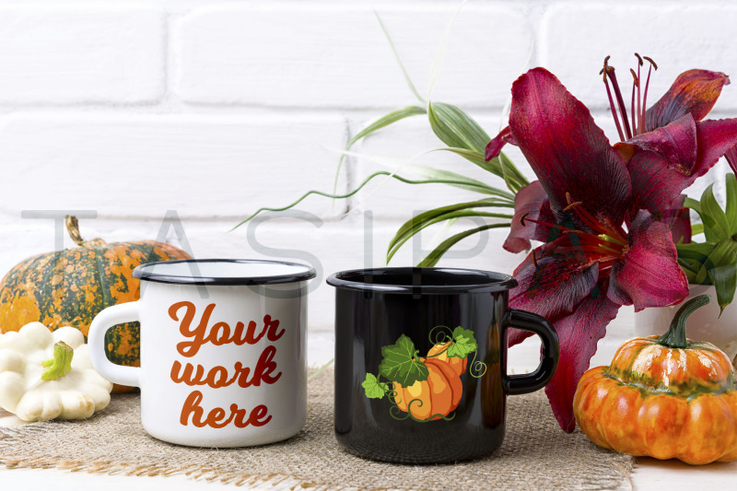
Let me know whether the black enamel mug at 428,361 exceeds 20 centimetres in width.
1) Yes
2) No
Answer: 2
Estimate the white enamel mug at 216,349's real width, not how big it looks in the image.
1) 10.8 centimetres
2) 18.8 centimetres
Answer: 1
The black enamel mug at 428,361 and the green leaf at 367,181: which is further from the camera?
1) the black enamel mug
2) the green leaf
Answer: 2
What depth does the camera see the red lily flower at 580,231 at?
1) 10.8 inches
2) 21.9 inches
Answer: 2
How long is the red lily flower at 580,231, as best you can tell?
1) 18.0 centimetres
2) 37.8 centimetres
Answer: 1
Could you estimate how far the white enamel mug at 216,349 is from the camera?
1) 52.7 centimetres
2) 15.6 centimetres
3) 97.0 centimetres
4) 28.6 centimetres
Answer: 1
